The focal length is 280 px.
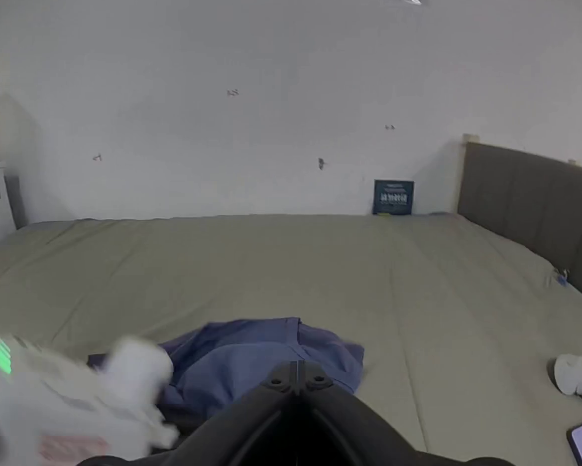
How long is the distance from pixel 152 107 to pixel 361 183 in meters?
0.91

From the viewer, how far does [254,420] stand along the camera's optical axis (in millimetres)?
68

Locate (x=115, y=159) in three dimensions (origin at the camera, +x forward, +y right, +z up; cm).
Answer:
(106.3, -76.9, 32.9)

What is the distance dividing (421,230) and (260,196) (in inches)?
24.68

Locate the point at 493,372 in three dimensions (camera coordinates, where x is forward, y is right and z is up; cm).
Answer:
(31.7, 30.4, -20.6)

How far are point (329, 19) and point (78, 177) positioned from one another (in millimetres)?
1289

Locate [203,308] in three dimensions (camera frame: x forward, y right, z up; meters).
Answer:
(0.498, -0.163, -0.139)

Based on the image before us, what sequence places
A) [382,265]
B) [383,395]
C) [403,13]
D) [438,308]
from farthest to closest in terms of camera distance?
[403,13] > [382,265] > [438,308] > [383,395]

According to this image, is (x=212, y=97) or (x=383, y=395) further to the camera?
(x=212, y=97)

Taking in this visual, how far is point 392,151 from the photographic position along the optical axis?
3.502ft

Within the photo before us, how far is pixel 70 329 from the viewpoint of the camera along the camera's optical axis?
40.7 cm

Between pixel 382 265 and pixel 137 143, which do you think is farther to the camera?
pixel 137 143

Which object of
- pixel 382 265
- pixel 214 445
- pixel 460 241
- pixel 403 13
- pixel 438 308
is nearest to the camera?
pixel 214 445

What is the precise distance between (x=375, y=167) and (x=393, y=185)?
11.0 centimetres

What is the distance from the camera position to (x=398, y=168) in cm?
109.2

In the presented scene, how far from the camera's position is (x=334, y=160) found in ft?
3.56

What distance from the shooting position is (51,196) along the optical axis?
43.81 inches

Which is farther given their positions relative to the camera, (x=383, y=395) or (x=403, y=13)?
(x=403, y=13)

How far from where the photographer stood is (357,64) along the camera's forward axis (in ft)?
3.10

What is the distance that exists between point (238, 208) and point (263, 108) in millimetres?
410

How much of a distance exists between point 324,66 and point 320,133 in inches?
10.55

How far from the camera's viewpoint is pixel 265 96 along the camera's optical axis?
0.99m

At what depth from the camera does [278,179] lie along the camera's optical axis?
43.60 inches
